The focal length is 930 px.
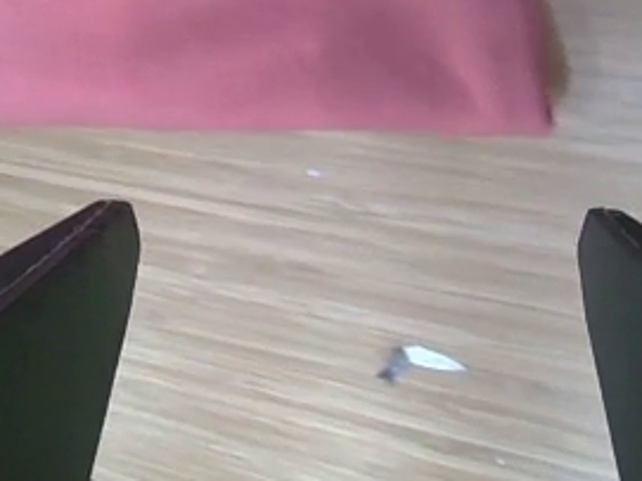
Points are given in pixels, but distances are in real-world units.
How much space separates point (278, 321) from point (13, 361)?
0.17 metres

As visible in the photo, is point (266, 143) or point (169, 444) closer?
point (266, 143)

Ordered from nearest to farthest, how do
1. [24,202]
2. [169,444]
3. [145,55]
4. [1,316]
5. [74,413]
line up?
[1,316]
[74,413]
[145,55]
[24,202]
[169,444]

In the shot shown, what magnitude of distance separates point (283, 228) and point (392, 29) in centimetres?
7.1

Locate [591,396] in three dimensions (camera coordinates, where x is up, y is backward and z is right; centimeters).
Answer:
(-4.0, -24.2, 6.9)

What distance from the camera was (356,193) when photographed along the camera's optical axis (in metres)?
0.24

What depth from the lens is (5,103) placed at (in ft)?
0.91

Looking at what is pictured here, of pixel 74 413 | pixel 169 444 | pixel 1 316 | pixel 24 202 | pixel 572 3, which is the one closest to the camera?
pixel 1 316

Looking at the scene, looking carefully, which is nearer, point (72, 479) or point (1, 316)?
point (1, 316)

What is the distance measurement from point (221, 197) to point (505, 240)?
8.1 centimetres

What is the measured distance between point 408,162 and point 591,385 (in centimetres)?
7.4

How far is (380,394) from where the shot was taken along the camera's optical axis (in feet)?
0.90

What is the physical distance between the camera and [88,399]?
5.11 inches

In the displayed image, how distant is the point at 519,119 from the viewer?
19.8 cm

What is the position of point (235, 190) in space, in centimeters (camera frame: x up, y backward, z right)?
(1.4, -25.7, -2.3)

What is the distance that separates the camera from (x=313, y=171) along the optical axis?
0.794 feet

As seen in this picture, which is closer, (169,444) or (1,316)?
(1,316)

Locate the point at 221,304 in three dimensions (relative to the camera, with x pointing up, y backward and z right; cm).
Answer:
(-1.8, -28.2, -2.9)

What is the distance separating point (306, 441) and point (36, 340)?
198 millimetres

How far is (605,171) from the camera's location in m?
0.21

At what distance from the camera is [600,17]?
0.617ft

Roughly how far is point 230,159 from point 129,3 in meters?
0.05

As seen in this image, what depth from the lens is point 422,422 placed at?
273 millimetres
